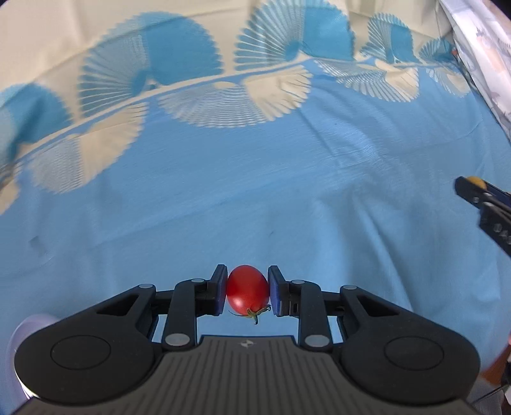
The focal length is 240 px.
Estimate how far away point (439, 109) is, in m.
0.338
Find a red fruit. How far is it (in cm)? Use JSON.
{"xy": [247, 289], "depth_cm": 12.3}
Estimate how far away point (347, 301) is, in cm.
8.2
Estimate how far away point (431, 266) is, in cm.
20.6
